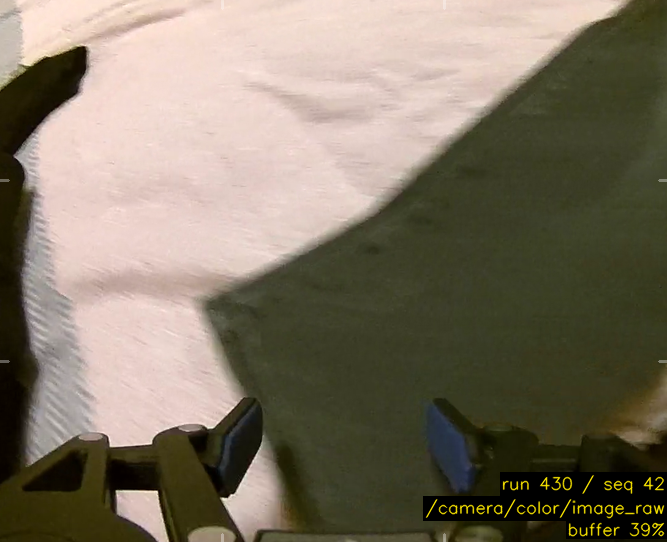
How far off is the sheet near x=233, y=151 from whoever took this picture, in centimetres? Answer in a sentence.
The distance between the camera and the sheet near x=233, y=151 comes out to 28.0 cm.
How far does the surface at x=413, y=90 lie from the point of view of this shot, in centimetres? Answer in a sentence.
The z-distance from the camera to the surface at x=413, y=90 is 25.9 cm.
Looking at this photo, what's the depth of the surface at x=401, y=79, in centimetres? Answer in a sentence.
The distance from the camera to the surface at x=401, y=79 is 26.5 cm.
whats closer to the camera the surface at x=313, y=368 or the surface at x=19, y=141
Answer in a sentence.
Between the surface at x=313, y=368 and the surface at x=19, y=141, the one that comes first in depth is the surface at x=313, y=368.
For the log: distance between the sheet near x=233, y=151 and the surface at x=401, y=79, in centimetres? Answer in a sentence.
The estimated distance from the surface at x=401, y=79 to the sheet near x=233, y=151 is 11.5 cm.
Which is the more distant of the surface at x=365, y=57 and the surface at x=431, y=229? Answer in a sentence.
Comparing how far the surface at x=365, y=57 and the surface at x=431, y=229 are from the camera, the farther is the surface at x=365, y=57.
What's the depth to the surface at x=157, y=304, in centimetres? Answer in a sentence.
Relative to the camera, the surface at x=157, y=304 sits at a depth of 25.6 cm.
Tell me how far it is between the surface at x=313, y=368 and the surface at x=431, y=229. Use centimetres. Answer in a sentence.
The direct distance between the surface at x=313, y=368 and the surface at x=431, y=229 works out to 9.0 cm.
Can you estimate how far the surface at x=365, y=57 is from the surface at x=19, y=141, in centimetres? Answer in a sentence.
A string stretched from the surface at x=19, y=141 to the surface at x=365, y=57 would measure 34.1 cm.
